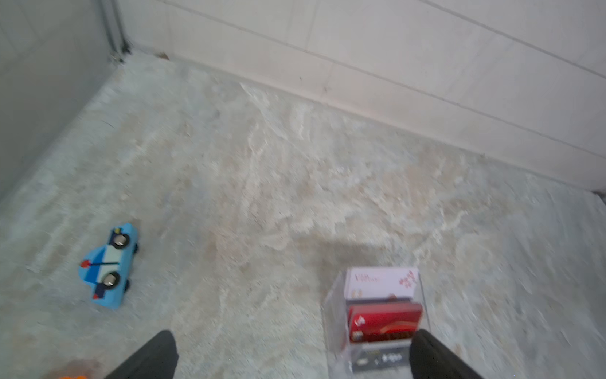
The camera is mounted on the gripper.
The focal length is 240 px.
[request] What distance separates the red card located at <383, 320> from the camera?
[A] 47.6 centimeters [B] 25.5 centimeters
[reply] B
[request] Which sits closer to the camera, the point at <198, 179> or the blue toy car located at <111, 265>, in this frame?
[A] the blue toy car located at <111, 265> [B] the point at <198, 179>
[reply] A
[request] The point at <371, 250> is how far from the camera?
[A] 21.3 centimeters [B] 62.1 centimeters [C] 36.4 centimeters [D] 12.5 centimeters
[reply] C
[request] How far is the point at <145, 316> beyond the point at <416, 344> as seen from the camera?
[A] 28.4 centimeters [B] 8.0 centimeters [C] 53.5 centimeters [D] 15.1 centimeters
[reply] D
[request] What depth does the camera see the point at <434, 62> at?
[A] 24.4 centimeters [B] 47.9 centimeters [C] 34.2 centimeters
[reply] B
